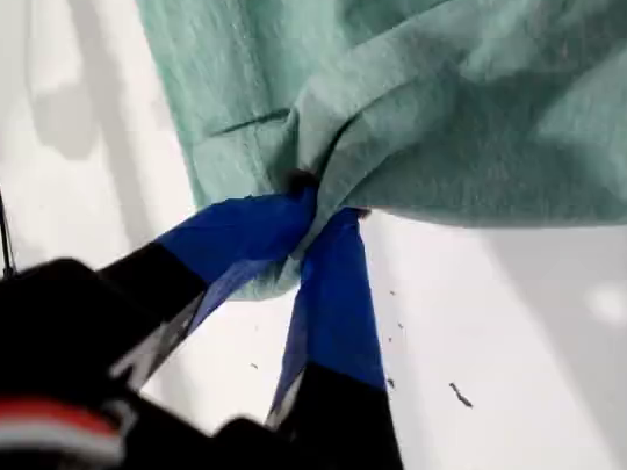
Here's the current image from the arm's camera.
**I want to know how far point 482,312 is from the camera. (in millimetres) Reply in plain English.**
Estimated at 205 mm.

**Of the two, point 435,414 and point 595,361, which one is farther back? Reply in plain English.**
I'd go with point 435,414.

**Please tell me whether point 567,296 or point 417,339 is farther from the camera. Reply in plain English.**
point 417,339

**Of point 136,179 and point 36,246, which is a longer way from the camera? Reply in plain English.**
Point 36,246 is more distant.

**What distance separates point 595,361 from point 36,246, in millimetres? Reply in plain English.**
I get 342 mm.

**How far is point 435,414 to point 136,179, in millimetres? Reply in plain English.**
Roughly 188 mm.

